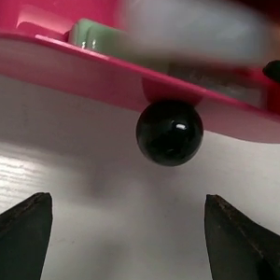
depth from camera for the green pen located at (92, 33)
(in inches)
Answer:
6.2
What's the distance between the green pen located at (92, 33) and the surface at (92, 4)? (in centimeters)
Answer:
2.9
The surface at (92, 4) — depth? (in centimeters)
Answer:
18.0
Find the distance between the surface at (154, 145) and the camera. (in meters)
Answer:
0.160
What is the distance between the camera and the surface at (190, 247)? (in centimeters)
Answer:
26.5
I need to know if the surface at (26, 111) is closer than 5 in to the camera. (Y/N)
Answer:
N.
